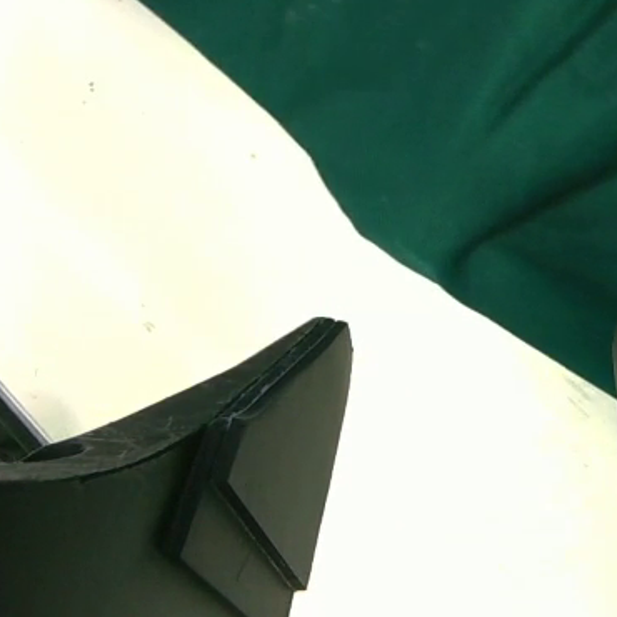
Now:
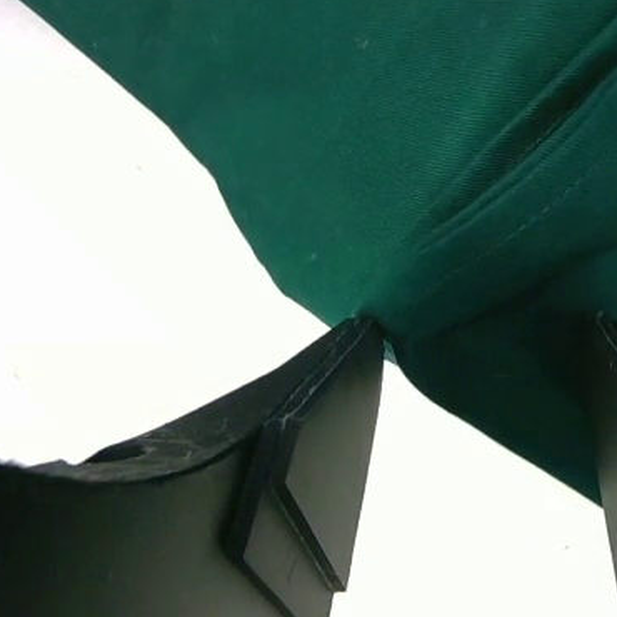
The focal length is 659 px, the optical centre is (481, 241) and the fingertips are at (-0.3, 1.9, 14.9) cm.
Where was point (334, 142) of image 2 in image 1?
[399, 117]
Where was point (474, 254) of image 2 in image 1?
[488, 186]
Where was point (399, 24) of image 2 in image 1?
[445, 29]
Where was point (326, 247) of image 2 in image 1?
[392, 192]
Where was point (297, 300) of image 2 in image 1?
[369, 238]
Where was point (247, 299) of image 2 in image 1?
[333, 244]
